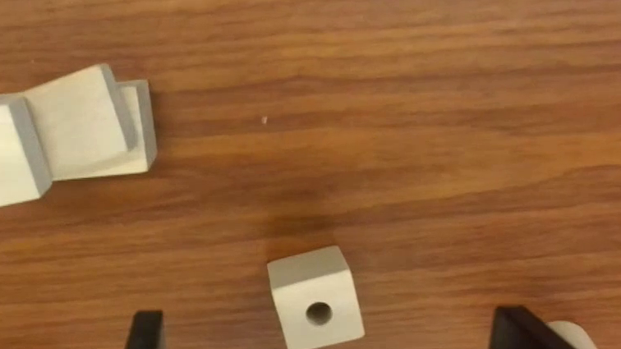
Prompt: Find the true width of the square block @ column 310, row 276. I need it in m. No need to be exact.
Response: 0.03 m.

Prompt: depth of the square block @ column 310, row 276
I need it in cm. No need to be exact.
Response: 22 cm.

